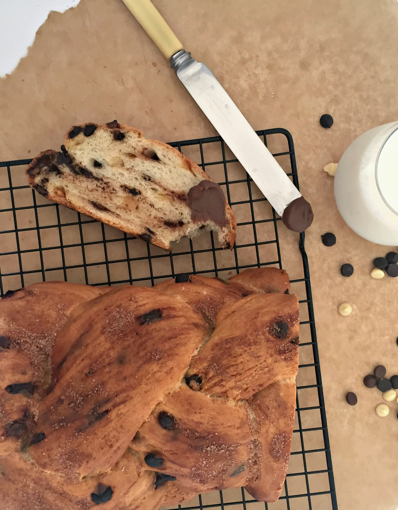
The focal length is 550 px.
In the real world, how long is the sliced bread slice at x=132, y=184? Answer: 146 millimetres
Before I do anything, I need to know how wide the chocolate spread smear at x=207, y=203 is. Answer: 26 millimetres
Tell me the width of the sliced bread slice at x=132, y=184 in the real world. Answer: 65 millimetres
